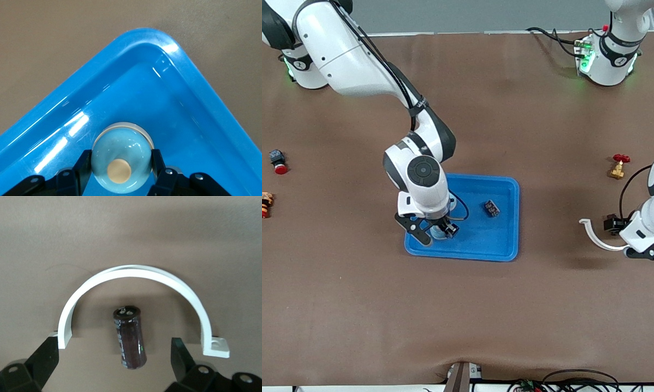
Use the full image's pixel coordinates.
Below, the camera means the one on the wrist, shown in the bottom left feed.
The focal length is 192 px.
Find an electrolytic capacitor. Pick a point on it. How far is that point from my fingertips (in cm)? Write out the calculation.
Where the fingertips would meet: pixel (114, 348), depth ~ 16.4 cm
Electrolytic capacitor: pixel (129, 337), depth ~ 19.5 cm
Forward = object depth - fingertip depth = 19.5 - 16.4 = 3.1 cm
Right of the fingertips ~ 1.3 cm
Down from the fingertips ~ 0.1 cm
Total distance = sqrt(forward**2 + right**2 + down**2) = sqrt(3.1**2 + 1.3**2 + 0.1**2) = 3.4 cm
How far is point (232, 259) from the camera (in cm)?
19.0
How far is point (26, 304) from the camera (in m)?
0.225
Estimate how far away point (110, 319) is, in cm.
22.1
